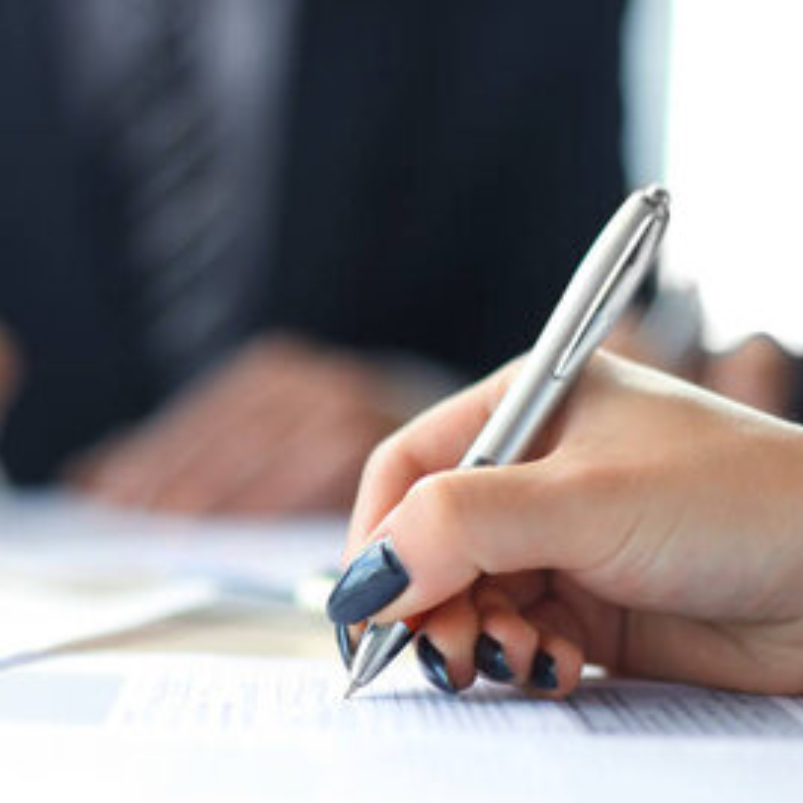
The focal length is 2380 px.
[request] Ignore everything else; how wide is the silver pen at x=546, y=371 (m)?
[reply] roughly 0.010 m
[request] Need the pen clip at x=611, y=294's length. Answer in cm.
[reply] Looks like 4.2 cm.
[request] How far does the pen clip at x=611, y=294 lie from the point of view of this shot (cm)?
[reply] Approximately 50.7 cm.
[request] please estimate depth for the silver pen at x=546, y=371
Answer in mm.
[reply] The silver pen at x=546, y=371 sits about 511 mm away.
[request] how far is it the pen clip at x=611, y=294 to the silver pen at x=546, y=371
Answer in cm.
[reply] About 2.1 cm, straight-line.
